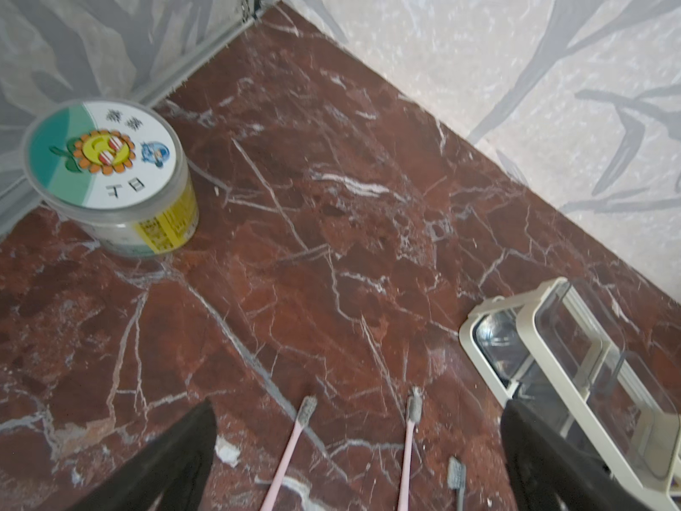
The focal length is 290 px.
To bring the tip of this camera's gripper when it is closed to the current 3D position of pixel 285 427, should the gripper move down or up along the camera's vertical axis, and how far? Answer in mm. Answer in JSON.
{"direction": "down", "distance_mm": 88}

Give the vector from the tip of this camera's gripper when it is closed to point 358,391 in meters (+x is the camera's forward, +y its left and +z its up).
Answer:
(0.181, -0.012, -0.073)

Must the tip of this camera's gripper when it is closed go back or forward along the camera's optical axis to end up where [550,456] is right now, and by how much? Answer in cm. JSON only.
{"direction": "back", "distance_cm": 2.7}

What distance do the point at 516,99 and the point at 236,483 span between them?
52.5cm

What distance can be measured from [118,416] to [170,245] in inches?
4.92

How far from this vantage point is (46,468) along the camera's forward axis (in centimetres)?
20.2

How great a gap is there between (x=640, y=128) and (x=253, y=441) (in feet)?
1.854

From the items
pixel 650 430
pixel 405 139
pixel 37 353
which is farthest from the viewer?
pixel 405 139

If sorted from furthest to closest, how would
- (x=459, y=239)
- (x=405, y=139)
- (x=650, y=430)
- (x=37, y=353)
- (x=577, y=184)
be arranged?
(x=577, y=184) → (x=405, y=139) → (x=459, y=239) → (x=650, y=430) → (x=37, y=353)

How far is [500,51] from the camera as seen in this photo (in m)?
0.358

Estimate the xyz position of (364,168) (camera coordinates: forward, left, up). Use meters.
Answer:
(0.364, -0.031, 0.104)

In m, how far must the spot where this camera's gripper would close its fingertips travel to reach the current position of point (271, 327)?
0.190

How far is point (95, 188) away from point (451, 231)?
35.7 cm

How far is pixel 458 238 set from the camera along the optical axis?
1.236 feet

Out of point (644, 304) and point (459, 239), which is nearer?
point (459, 239)

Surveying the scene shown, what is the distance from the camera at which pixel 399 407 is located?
283 millimetres

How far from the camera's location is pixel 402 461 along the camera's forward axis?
26.9 centimetres

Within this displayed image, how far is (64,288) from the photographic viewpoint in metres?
0.236

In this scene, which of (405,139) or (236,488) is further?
(405,139)

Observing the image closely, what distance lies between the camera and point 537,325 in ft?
0.808

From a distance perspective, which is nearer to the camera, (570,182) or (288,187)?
(288,187)

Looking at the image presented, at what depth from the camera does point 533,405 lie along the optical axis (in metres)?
0.310

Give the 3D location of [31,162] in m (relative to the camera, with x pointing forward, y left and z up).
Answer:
(0.179, 0.181, 0.051)

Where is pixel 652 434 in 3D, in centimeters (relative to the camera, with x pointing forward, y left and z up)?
(24.1, -28.1, -15.1)

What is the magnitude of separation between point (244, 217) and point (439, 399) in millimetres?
270

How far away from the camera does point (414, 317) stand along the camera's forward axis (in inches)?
12.60

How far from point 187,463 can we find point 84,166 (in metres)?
0.186
